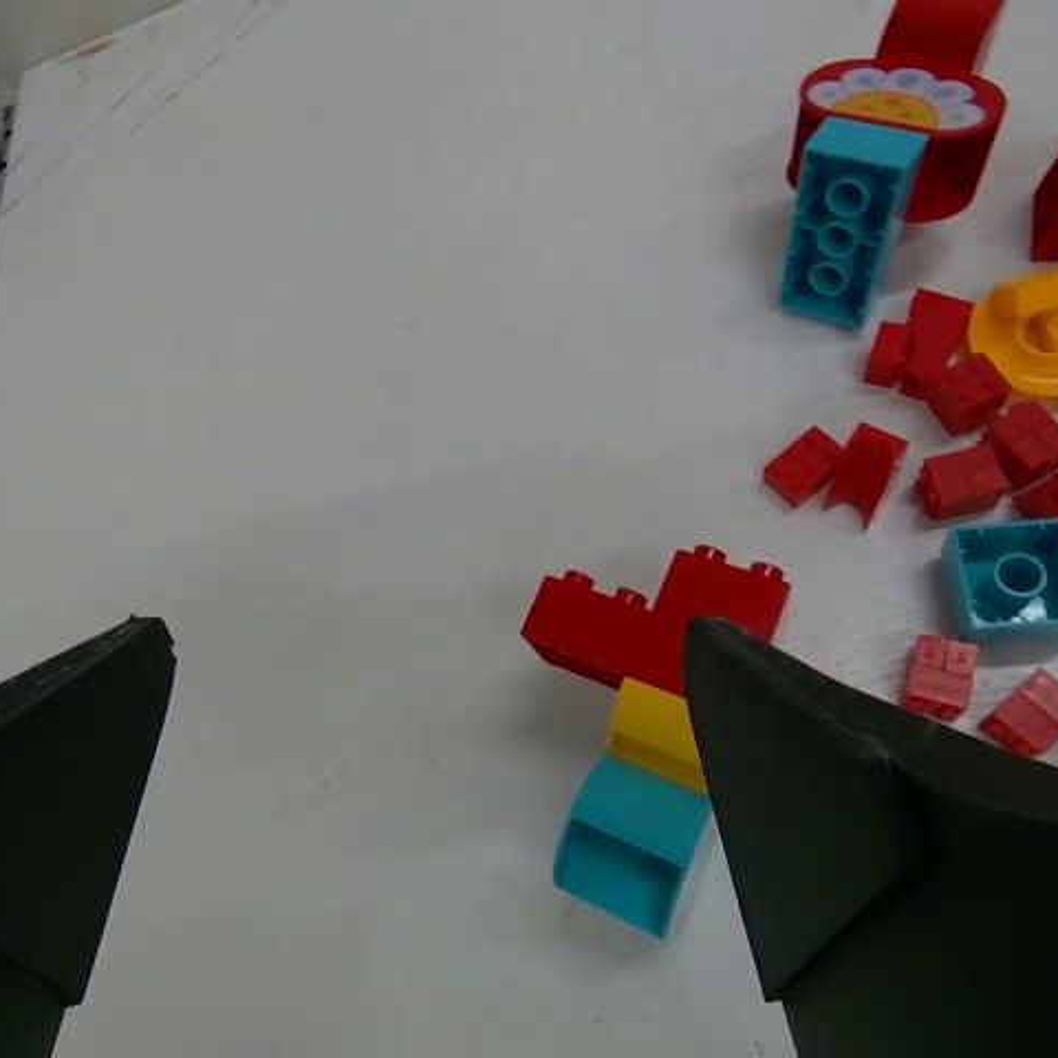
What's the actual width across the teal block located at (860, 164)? ~3 centimeters
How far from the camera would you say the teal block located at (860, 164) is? ~27 centimeters
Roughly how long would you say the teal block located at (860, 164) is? ~7 centimeters
